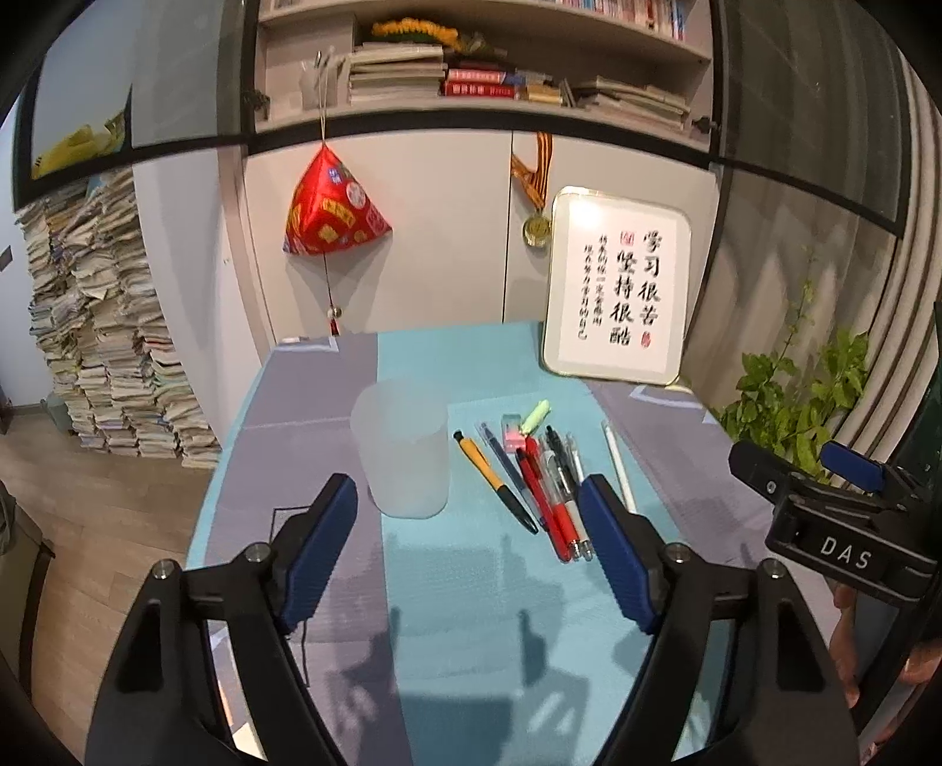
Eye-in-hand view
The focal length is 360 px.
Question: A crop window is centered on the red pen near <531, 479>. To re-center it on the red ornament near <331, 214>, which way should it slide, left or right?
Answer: left

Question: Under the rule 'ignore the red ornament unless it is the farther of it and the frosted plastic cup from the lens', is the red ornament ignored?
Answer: no

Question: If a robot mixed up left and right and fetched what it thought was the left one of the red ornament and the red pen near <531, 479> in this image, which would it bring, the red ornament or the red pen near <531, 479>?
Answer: the red pen

